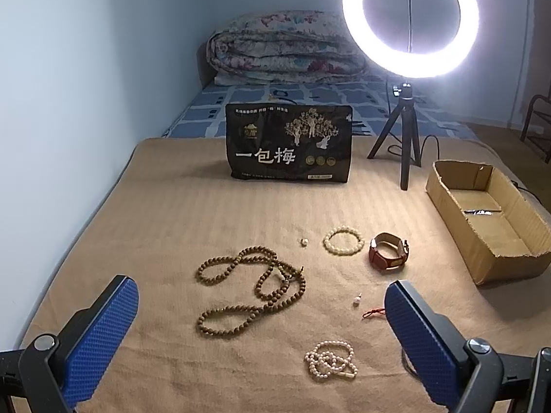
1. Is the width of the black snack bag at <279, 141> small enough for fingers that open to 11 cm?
no
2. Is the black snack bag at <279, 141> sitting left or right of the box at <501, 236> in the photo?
left
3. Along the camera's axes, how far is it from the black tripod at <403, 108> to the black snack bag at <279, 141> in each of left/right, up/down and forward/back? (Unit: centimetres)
left: 24.7 cm; down: 7.0 cm; forward: 3.2 cm
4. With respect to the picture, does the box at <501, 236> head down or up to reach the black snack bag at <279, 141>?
up
